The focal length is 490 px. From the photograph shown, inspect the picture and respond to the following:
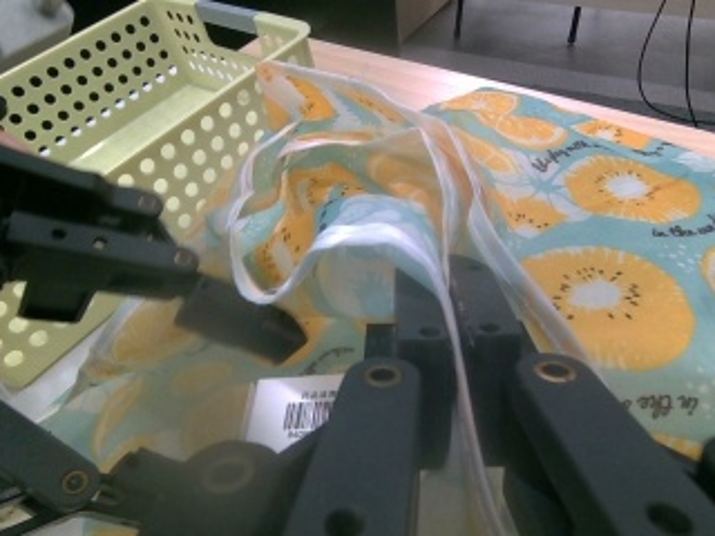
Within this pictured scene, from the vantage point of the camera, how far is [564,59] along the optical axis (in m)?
1.50

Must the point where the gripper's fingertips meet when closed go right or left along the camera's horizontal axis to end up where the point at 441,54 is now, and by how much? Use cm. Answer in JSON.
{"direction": "right", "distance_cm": 27.9}

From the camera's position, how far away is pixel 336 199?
0.15 metres

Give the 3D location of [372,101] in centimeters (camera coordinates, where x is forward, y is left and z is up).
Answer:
(17.0, -0.5, 5.8)

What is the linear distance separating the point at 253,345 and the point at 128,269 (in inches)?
1.77

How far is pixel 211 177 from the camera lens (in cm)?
32.1

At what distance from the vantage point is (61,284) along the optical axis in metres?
0.14

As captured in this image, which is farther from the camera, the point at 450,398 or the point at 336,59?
the point at 336,59

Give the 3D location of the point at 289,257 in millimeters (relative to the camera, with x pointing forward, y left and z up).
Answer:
(148, 20, 3)

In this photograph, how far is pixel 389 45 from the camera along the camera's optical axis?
62.85 inches

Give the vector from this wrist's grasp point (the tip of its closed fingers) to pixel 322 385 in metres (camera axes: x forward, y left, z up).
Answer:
(0.018, 0.026, -0.023)

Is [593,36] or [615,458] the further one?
[593,36]

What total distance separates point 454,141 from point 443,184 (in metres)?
0.02

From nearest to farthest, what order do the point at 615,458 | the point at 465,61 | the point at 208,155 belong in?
the point at 615,458 < the point at 208,155 < the point at 465,61

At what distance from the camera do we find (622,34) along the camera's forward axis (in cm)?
150.7

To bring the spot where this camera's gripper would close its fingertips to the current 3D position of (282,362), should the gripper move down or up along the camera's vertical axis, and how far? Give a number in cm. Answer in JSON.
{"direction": "down", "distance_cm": 2.3}

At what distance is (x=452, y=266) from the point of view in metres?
0.10

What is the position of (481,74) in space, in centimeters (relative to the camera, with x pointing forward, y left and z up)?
(155.4, -40.5, 63.1)

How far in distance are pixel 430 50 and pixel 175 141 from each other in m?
1.64

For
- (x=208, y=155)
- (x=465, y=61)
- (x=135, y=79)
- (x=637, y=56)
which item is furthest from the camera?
(x=465, y=61)

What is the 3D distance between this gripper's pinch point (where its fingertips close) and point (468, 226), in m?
0.02

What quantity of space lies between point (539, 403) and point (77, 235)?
129 mm

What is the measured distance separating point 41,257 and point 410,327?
10.7cm

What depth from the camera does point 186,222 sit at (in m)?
0.32

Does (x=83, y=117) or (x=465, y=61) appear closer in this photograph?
(x=83, y=117)

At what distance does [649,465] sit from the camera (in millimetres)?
50

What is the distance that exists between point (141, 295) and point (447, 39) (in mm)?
1843
